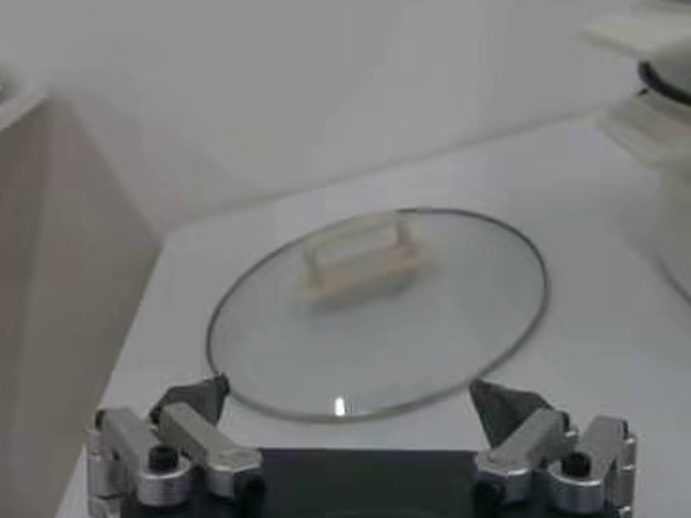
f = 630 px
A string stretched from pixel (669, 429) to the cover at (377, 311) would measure 22.1 cm.
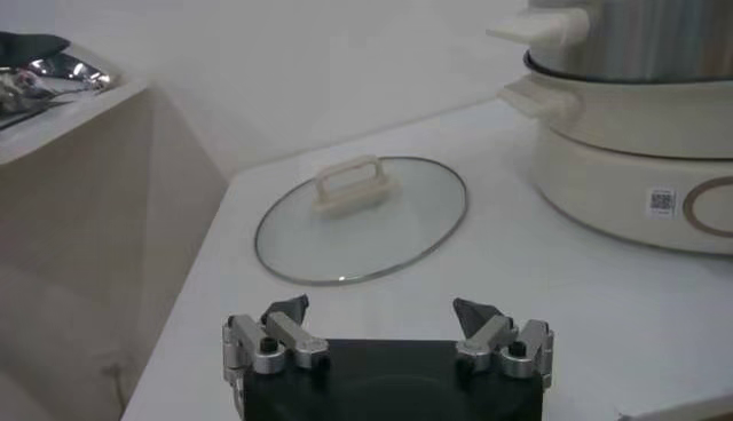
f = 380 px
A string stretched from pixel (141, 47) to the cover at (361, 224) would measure 48.1 cm.
